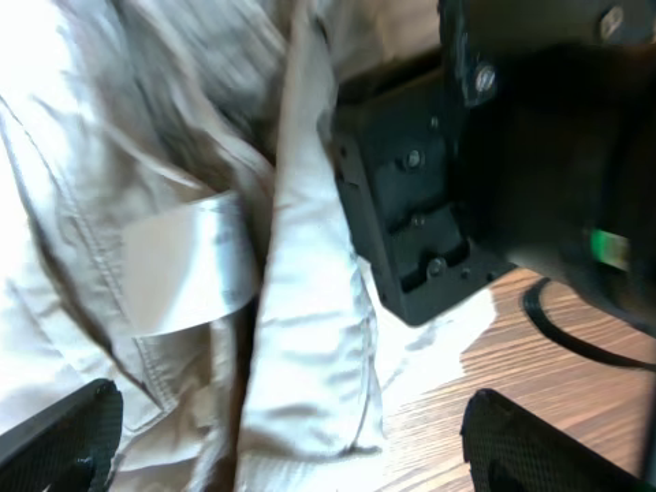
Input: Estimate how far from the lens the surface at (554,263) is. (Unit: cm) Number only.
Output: 10.0
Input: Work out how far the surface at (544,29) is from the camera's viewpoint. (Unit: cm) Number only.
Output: 11.3
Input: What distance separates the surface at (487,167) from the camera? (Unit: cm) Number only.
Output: 10.9
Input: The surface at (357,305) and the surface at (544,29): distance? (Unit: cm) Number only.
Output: 11.0
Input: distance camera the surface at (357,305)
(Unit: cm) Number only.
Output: 17.9
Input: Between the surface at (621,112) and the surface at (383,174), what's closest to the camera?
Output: surface at (621,112)
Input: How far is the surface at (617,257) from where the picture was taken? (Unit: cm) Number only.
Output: 8.2
